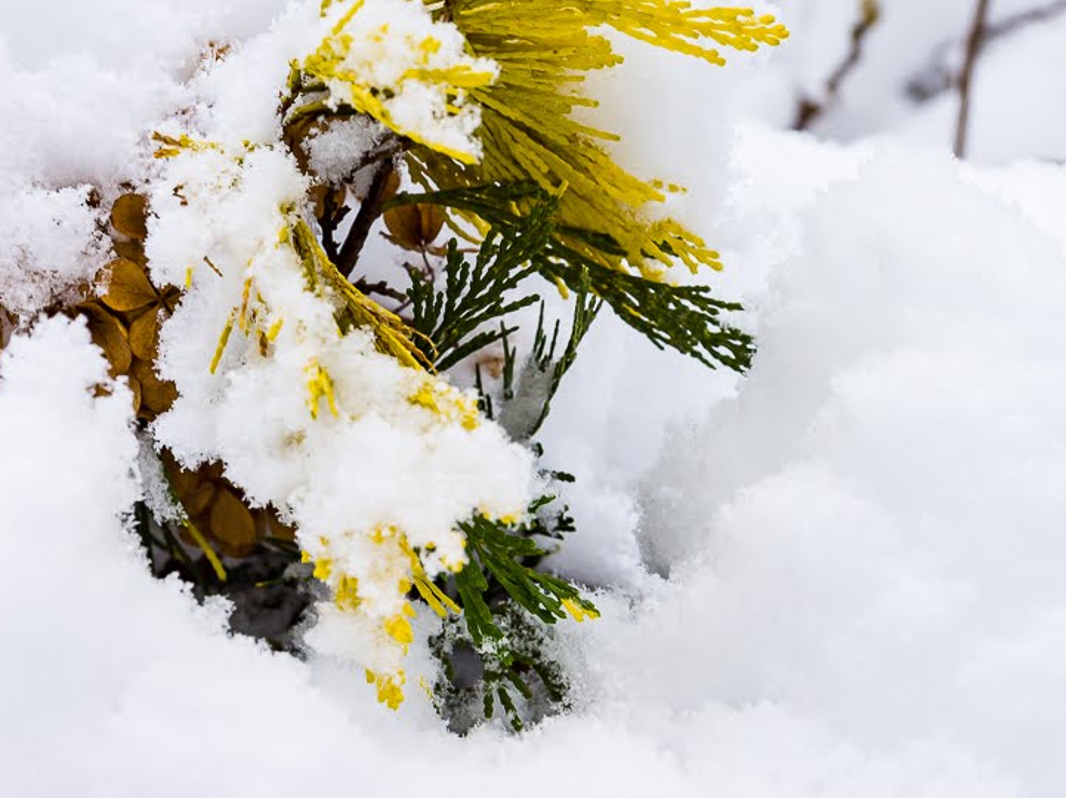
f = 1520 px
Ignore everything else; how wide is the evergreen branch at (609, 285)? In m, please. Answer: roughly 0.027m
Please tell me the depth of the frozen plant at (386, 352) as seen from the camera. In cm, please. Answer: roughly 24.4cm
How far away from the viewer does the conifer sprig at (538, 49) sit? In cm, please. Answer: roughly 25.5cm
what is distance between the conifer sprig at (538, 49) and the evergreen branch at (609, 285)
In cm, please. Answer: roughly 4.3cm
